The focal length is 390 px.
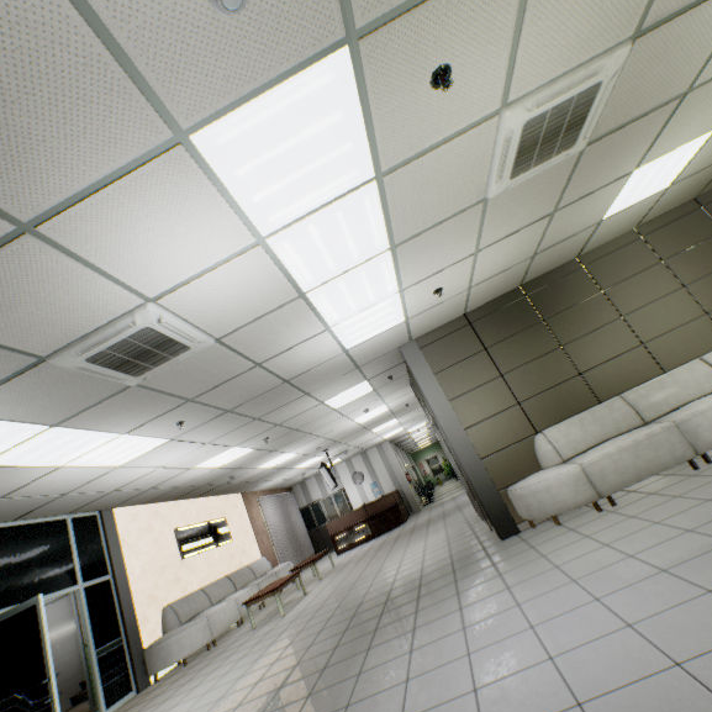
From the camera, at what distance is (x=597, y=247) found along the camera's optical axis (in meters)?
6.58

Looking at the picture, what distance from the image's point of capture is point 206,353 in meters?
4.15

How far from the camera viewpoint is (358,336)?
554 cm

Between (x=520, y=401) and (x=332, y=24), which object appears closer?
(x=332, y=24)

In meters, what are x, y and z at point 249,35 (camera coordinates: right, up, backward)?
(-0.49, 1.46, -1.81)

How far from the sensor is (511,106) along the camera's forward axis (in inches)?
115

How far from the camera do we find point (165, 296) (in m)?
3.09

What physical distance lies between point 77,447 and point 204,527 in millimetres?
6870

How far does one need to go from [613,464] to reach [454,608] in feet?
8.80

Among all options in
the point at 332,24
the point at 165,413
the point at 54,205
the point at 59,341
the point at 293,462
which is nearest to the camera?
the point at 332,24

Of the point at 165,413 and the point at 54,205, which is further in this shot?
the point at 165,413

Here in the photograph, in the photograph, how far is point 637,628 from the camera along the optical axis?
230 centimetres

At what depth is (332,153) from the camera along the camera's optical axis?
102 inches

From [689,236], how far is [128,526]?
38.2ft

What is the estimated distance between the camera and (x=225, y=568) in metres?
10.7

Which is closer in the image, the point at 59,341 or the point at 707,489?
the point at 59,341

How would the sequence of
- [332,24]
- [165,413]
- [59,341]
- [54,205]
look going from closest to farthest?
[332,24], [54,205], [59,341], [165,413]

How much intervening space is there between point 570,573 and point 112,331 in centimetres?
438

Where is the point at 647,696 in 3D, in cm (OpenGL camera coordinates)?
(131, -153, -179)

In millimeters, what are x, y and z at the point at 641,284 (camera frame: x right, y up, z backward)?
(4423, 1109, -6293)

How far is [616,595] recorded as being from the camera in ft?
9.09

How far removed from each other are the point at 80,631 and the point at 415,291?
28.6 feet

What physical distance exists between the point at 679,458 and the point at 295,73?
5.69 m
